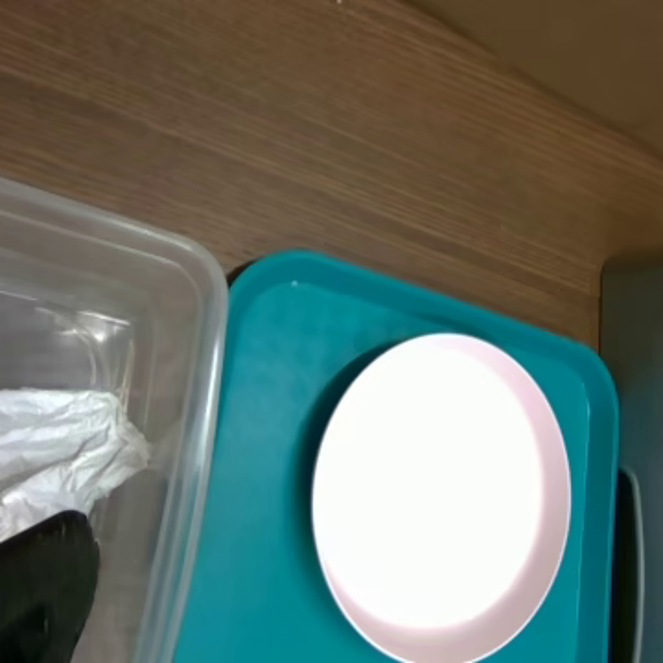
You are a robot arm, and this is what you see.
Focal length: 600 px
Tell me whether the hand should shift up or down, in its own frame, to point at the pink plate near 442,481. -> down
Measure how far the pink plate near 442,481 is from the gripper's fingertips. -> 280 mm
